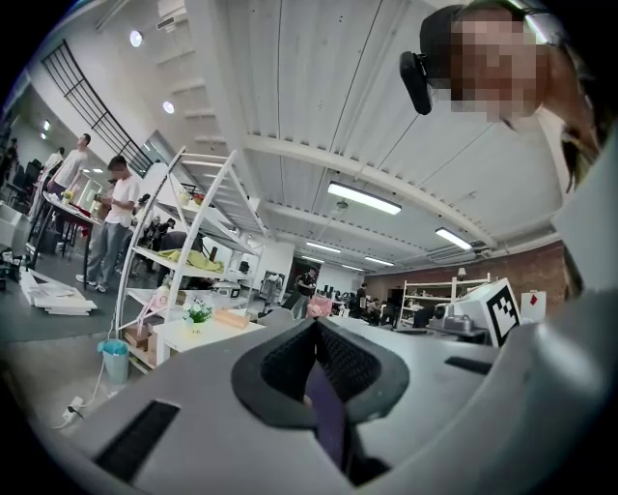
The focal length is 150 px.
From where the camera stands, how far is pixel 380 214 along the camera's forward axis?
299.1 centimetres

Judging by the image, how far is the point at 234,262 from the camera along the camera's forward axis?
106.96 inches

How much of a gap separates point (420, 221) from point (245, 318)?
355.2cm

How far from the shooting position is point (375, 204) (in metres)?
2.126

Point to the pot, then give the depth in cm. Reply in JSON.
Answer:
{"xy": [198, 312], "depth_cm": 54.3}

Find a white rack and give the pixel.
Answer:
[184, 243]

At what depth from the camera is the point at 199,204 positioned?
1064 mm

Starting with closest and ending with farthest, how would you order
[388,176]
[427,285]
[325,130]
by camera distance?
1. [325,130]
2. [388,176]
3. [427,285]

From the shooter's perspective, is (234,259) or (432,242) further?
(432,242)

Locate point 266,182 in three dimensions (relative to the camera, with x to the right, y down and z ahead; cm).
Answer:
(-96.0, -137.5, 285.1)

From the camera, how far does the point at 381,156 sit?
5.468 ft

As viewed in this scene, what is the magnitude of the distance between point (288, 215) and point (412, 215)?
289.3cm

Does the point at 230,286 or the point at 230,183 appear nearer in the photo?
the point at 230,183

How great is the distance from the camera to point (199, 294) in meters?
1.639

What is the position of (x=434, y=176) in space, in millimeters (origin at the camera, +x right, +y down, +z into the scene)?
(1771, -1031, 1626)

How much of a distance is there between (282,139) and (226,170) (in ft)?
4.073

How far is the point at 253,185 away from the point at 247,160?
0.583 m

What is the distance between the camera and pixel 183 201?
999 millimetres

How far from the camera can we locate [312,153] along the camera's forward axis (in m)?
1.770
